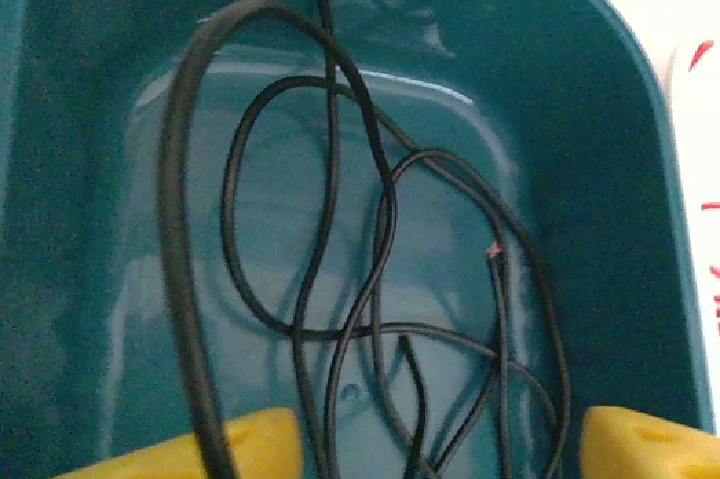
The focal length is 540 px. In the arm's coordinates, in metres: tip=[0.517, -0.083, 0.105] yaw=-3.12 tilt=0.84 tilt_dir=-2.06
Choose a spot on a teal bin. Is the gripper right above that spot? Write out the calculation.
Teal bin: at (496, 57)
Going straight down, the gripper lands at: (322, 413)
Gap right in the image ≈ 0.045 m
Gap up in the image ≈ 0.112 m
Image right, in the arm's axes = (cos(yaw), sin(yaw)) = (cos(-3.12), sin(-3.12)) = (-1.000, -0.022)
Image up, in the arm's axes = (-sin(yaw), cos(yaw)) = (0.022, -1.000)
Move = gap right × image right + gap up × image up = 0.045 × (-1.000, -0.022) + 0.112 × (0.022, -1.000) = (-0.043, -0.113) m
New position = tip + move = (0.517, -0.083) + (-0.043, -0.113) = (0.474, -0.196) m
Distance to move = √((-0.043)² + (-0.113)²) = 0.121 m
Lined up (within 0.02 m)? 0.121 ≥ 0.02, so no
